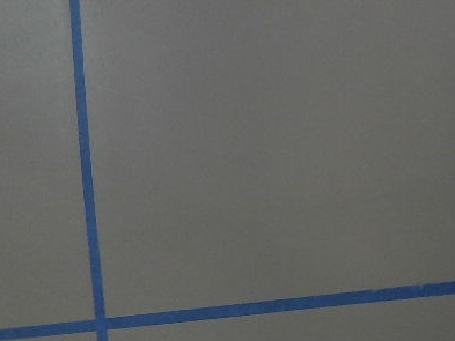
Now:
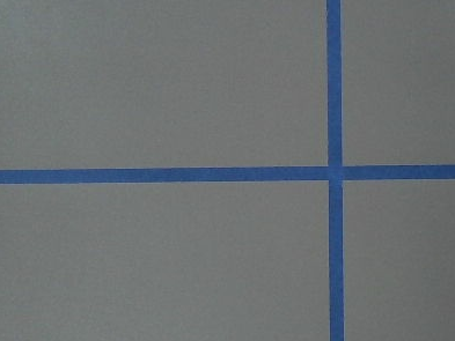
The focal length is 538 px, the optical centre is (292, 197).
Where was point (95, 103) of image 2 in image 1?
out of view
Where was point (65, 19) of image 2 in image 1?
out of view
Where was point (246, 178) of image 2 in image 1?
[37, 334]
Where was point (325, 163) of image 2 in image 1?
[93, 317]
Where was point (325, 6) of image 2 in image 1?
[83, 191]
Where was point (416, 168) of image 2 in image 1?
[161, 314]
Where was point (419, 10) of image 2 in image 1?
[152, 185]
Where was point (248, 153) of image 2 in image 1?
[37, 314]
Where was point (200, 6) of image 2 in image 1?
out of view
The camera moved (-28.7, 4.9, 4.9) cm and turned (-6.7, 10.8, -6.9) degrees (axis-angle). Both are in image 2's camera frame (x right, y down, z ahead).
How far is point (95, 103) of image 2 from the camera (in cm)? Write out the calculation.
In image 1: out of view, so can't triangulate
Estimated depth ≈ 38.3 cm
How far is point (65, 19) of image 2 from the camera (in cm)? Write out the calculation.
In image 1: out of view, so can't triangulate
Estimated depth ≈ 38.2 cm
